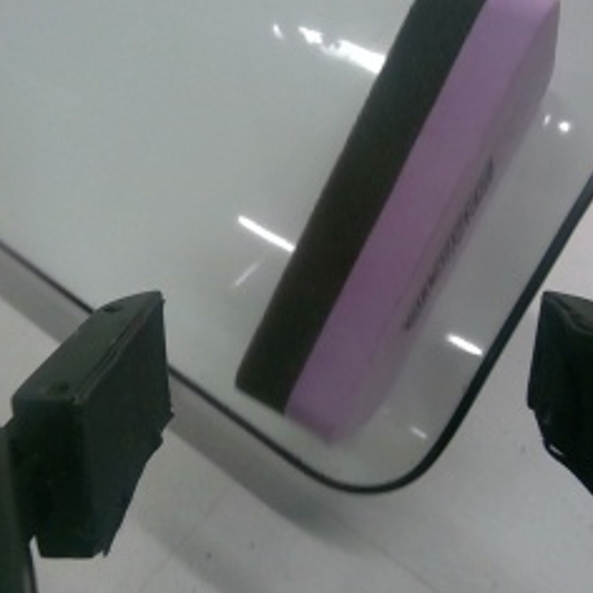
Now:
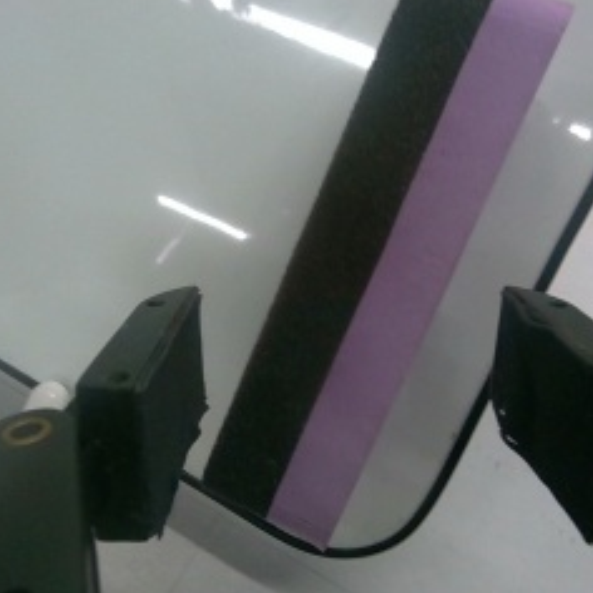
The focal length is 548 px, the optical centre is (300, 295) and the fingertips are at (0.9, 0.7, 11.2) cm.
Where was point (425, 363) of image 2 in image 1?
[429, 344]
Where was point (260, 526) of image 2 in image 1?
[290, 461]
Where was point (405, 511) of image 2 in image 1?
[413, 456]
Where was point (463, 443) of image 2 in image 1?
[464, 411]
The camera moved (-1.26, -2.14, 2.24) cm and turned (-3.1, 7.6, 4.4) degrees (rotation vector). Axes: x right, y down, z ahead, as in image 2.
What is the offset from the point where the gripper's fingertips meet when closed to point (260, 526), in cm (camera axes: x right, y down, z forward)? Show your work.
In image 1: (290, 461)
Lens distortion: small
With the camera's turn undone = (290, 461) rotated by (3.1, -7.6, -4.4) degrees = (229, 434)
Parallax in y = 434 - 526 = -92 px
Pixels from centre = 434 - 295 = 139 px
Depth = (focal length * move down - pixels from centre * move ahead) / parallax = (548 * (-2.14) - 139 * 2.24) / (-92) = (-1172.72 - 311.36) / (-92) = -1484.08 / (-92) = 16.1 cm
Right of the camera = (x - centre x) * depth / focal length = (260 - 300) * 16.1 / 548 = -1.2 cm
Down from the camera = (y - centre y) * depth / focal length = (526 - 295) * 16.1 / 548 = 6.8 cm
From the fingertips = (right, down, depth) - fingertips = (-1.2, 6.8, 16.1) - (0.9, 0.7, 11.2) = (-2.1, 6.1, 4.9) cm
If I closed now, would that point be between the fingertips? no
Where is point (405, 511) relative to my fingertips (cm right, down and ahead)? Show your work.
In image 1: (413, 456)
Lens distortion: small
With the camera's turn undone = (413, 456) rotated by (3.1, -7.6, -4.4) degrees = (348, 415)
Parallax in y = 415 - 511 = -96 px
Pixels from centre = 415 - 295 = 120 px
Depth = (focal length * move down - pixels from centre * move ahead) / parallax = (548 * (-2.14) - 120 * 2.24) / (-96) = (-1172.72 - 268.8) / (-96) = -1441.52 / (-96) = 15.0 cm
Right of the camera = (x - centre x) * depth / focal length = (405 - 300) * 15.0 / 548 = 2.9 cm
Down from the camera = (y - centre y) * depth / focal length = (511 - 295) * 15.0 / 548 = 5.9 cm
From the fingertips = (right, down, depth) - fingertips = (2.9, 5.9, 15.0) - (0.9, 0.7, 11.2) = (2.0, 5.2, 3.8) cm
If I closed now, would that point be between the fingertips? no
